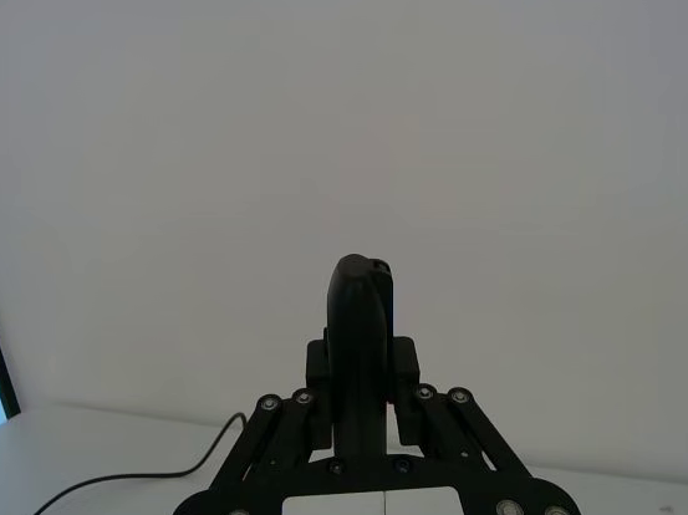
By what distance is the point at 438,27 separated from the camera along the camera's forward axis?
1.369ft

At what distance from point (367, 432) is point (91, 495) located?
0.490 m

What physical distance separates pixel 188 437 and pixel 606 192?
0.529m

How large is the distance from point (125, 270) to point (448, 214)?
409mm

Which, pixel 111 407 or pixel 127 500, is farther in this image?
pixel 111 407

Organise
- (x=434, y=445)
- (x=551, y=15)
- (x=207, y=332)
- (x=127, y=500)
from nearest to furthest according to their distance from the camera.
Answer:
(x=434, y=445), (x=551, y=15), (x=127, y=500), (x=207, y=332)

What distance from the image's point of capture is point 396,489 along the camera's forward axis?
0.105 meters

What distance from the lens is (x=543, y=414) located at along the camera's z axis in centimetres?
49.3

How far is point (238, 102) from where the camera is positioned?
1.631 feet

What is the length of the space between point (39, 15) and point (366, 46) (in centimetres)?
37.9

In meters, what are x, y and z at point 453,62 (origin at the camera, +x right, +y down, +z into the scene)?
(0.095, -0.170, 0.423)

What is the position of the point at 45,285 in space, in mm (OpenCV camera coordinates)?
(-415, 39, 673)

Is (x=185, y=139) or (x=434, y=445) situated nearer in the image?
(x=434, y=445)

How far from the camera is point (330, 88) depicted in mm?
463

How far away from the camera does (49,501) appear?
512 mm

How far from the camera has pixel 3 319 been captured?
28.59 inches

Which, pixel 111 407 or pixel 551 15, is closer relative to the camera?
pixel 551 15

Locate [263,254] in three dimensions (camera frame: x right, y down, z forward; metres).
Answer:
(-0.089, -0.003, 0.542)

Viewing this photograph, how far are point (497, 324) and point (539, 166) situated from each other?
6.09 inches

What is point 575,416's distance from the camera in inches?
19.01

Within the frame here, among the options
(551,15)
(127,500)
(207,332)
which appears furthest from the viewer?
(207,332)

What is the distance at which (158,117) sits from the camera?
0.532 metres

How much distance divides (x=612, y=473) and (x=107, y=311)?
62.2cm
